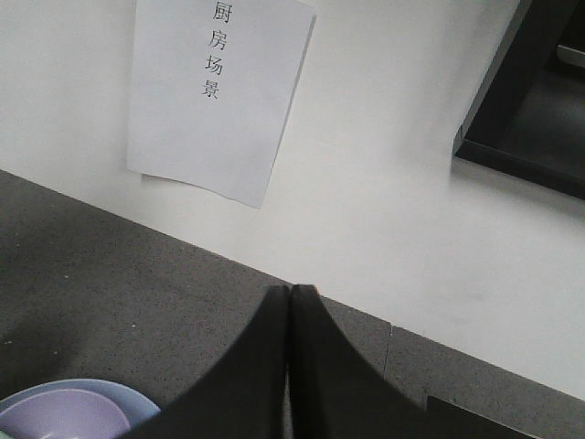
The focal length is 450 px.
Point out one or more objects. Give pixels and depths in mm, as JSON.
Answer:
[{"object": "paper", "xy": [216, 91], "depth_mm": 581}, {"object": "plate", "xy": [109, 391], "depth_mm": 475}]

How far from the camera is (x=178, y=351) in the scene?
56.5 centimetres

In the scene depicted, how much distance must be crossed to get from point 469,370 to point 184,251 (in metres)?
0.46

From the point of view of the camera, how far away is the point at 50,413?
0.43 m

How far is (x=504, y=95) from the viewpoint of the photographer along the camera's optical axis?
44.0cm

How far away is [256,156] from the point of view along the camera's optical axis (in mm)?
615

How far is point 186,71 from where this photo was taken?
577mm

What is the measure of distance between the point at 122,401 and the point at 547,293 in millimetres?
522

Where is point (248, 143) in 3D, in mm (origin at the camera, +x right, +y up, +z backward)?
(-61, 82, -606)

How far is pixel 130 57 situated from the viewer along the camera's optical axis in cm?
60.6

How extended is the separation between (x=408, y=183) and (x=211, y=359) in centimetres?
33.0

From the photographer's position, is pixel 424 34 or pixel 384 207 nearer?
pixel 424 34

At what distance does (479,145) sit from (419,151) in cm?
9.3

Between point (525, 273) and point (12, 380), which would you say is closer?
point (12, 380)

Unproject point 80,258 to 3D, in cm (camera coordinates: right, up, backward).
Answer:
(-30.7, -7.8, -65.8)

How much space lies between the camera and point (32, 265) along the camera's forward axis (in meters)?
0.63

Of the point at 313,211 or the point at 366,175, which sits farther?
the point at 313,211

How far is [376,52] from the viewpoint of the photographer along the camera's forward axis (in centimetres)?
50.9
